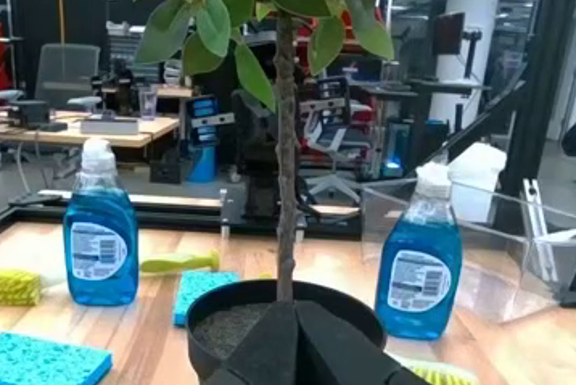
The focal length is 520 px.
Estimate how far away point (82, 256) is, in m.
0.515
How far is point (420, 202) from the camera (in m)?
0.472
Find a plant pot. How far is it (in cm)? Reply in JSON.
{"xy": [255, 290], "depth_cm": 36.8}
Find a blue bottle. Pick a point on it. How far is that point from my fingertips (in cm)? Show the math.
Where the fingertips would meet: pixel (298, 329), depth ≈ 11.0 cm
Blue bottle: pixel (419, 268), depth ≈ 48.0 cm
Forward = object depth - fingertip depth = 48.0 - 11.0 = 37.0 cm
Right of the fingertips ≈ 14.6 cm
Down from the fingertips ≈ 0.8 cm
Total distance = √(forward² + right² + down²) = √(37.0² + 14.6² + 0.8²) = 39.8 cm
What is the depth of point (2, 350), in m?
0.416
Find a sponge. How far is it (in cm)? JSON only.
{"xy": [23, 368], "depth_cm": 39.5}
